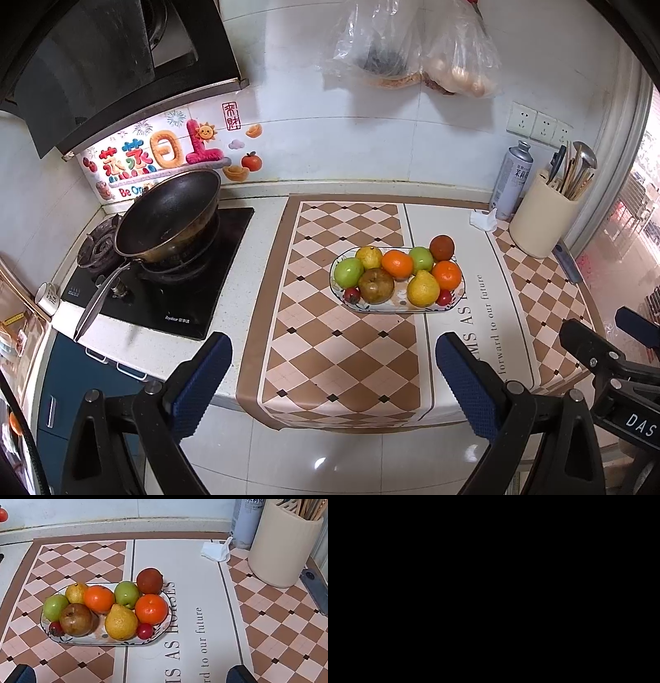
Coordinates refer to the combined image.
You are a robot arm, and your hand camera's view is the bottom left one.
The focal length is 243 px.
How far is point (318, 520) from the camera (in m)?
0.389
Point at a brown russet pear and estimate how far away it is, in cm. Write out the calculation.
Location: (75, 619)
Endpoints: (62, 610), (91, 632)
Span in the image = √((91 - 62)² + (632 - 610)²) = 36 px
Actual span ≈ 7.1 cm
Depth = focal length · actual span / span in the image = 243 · 7.1 / 36 = 47.9 cm
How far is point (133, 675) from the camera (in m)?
0.435
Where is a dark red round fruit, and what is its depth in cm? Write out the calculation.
Location: (149, 580)
Endpoints: (136, 581), (163, 581)
Span in the image = 163 - 136 = 27 px
Actual span ≈ 5.5 cm
Depth = focal length · actual span / span in the image = 243 · 5.5 / 27 = 49.5 cm
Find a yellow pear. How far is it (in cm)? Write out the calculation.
Location: (121, 623)
Endpoints: (106, 616), (136, 631)
Span in the image = √((136 - 106)² + (631 - 616)²) = 34 px
Actual span ≈ 6.1 cm
Depth = focal length · actual span / span in the image = 243 · 6.1 / 34 = 43.6 cm
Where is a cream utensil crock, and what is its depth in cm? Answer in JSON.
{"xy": [283, 552], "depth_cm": 46.4}
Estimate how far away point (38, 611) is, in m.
0.552
